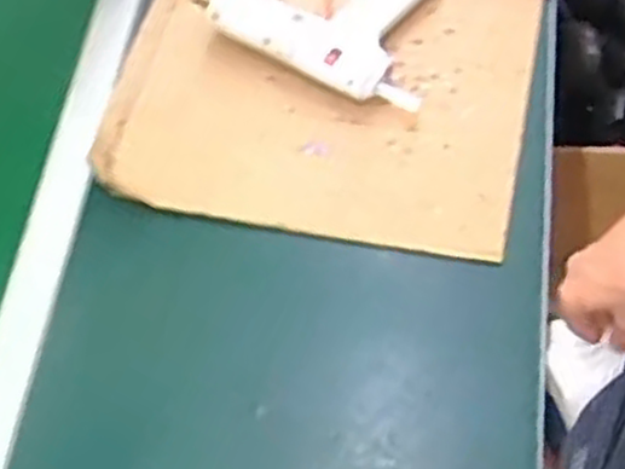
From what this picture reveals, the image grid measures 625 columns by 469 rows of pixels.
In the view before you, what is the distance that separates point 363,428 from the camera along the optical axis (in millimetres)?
697

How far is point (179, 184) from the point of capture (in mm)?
788

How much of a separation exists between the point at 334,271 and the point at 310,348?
6.7 cm

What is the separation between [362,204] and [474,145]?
11.3cm

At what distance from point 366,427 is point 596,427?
7.99 inches

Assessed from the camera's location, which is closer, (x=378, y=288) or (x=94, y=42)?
(x=378, y=288)

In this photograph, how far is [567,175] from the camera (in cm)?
126.7

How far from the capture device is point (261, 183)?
0.79 metres

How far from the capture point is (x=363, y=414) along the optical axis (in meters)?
0.70

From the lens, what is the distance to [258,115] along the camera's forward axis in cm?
82.6

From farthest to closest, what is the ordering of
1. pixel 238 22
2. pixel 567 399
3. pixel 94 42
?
pixel 94 42, pixel 238 22, pixel 567 399

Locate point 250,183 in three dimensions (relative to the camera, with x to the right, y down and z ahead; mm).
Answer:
(-52, -44, 790)

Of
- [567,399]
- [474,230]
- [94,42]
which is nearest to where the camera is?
[567,399]

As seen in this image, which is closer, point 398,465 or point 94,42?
point 398,465

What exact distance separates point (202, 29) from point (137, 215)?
0.19m

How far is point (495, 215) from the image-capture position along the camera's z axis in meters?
0.75

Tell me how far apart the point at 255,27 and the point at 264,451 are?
368mm

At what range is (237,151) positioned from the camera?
0.80m

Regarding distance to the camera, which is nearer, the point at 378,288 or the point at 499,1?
the point at 378,288

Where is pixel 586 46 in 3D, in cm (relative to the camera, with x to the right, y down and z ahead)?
(39.8, -27.5, 129.8)

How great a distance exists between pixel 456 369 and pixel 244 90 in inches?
12.56

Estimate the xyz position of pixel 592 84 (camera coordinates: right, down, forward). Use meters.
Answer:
(0.404, -0.218, 1.288)

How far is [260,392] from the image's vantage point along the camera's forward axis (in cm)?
72.4
